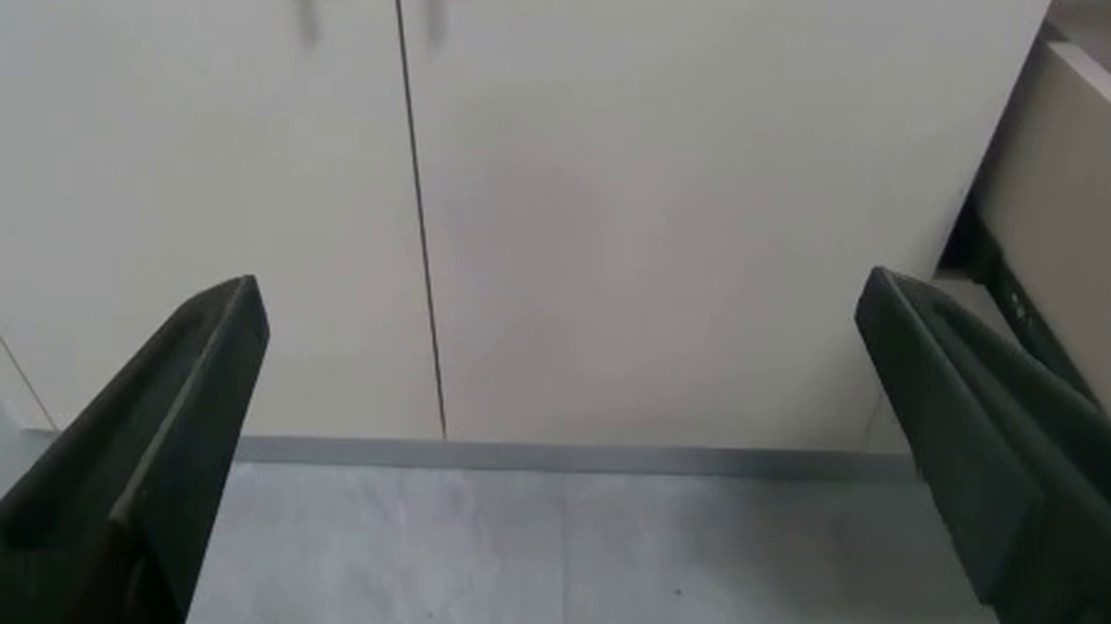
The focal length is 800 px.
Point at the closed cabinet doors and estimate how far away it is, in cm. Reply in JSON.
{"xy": [659, 127], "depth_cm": 56.2}
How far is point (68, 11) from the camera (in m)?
0.512
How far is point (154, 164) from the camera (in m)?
0.592
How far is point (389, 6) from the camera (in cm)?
50.8
